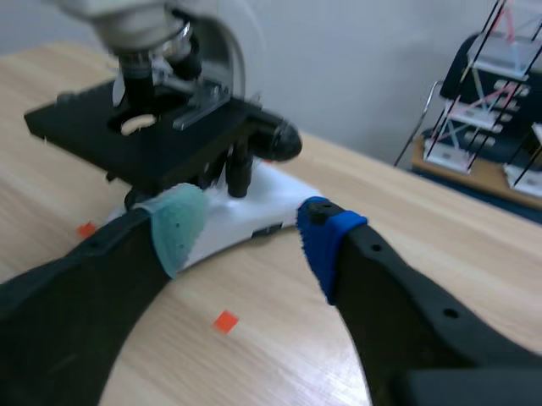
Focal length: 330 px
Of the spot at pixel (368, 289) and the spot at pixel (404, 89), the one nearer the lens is the spot at pixel (368, 289).
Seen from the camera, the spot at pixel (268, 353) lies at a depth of 328 millimeters.
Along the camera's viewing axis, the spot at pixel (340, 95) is 1354 millimeters out.
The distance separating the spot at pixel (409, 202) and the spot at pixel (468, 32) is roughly 1064 millimeters.
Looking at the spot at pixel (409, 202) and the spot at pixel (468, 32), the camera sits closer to the spot at pixel (409, 202).
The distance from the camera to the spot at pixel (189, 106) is 288 millimeters.
